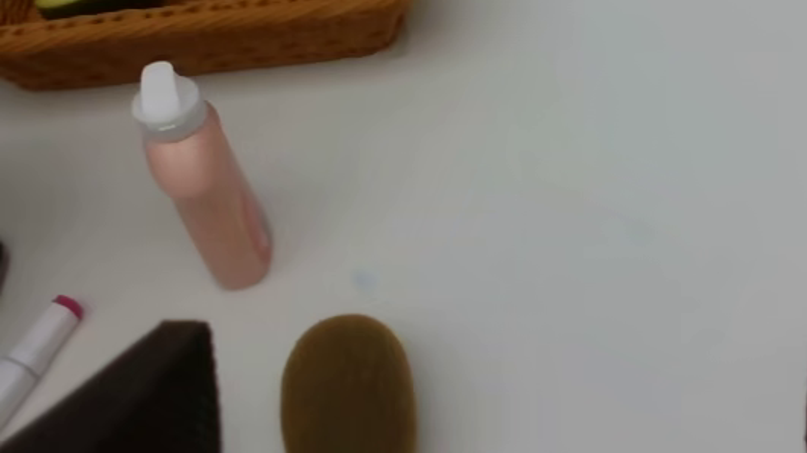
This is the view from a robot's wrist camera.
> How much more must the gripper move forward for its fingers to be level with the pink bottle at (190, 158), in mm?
About 243 millimeters along the axis.
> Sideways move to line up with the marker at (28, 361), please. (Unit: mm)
209 millimeters left, roughly.
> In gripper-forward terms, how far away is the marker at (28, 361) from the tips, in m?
Roughly 0.248 meters ahead of the tips.
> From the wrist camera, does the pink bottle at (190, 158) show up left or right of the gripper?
left
